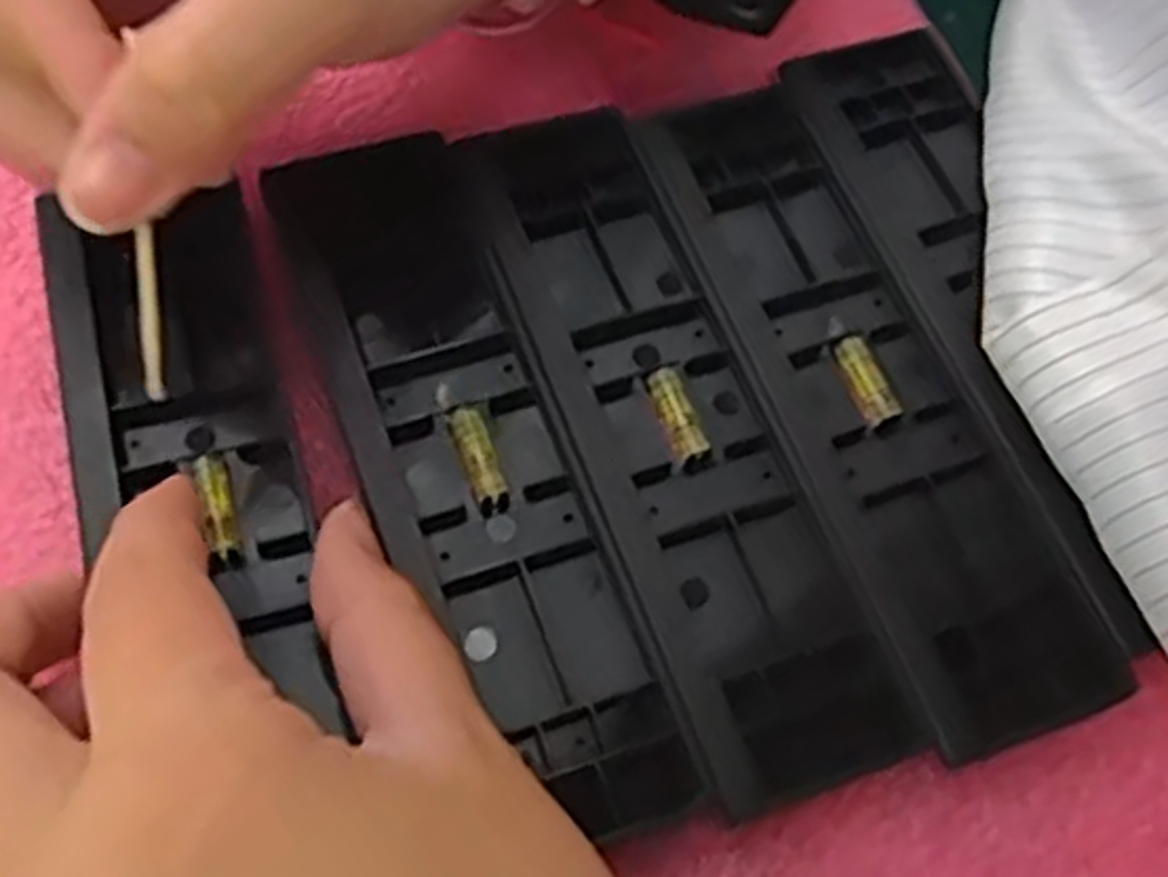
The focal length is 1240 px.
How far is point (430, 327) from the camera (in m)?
0.245
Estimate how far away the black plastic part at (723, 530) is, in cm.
25.6
